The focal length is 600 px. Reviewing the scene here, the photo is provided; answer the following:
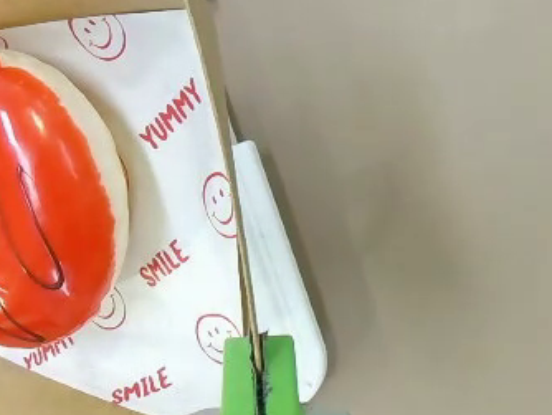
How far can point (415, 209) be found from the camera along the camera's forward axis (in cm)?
35.7

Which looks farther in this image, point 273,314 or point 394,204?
point 273,314

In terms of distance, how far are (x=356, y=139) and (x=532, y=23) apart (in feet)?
0.42

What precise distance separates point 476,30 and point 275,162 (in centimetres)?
15.1

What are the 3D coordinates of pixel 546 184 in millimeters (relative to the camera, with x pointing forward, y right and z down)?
(326, 158, -13)

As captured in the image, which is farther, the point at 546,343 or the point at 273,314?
the point at 273,314

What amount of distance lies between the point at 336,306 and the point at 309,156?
10.0 centimetres

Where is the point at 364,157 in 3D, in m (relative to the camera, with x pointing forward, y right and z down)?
(0.362, 0.054, -0.030)

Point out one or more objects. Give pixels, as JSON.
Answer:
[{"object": "red donut", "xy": [0, 202]}, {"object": "open cardboard box", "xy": [184, 38]}]

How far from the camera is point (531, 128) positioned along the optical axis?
32.3 cm

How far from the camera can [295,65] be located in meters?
0.37

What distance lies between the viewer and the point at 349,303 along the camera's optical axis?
0.39 metres

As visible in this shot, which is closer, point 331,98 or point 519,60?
point 519,60

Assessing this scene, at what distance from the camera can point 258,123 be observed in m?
0.38

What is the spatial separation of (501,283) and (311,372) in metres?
0.13

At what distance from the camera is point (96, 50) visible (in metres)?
0.17

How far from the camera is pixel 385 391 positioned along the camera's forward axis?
0.39m

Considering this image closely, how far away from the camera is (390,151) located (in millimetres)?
356
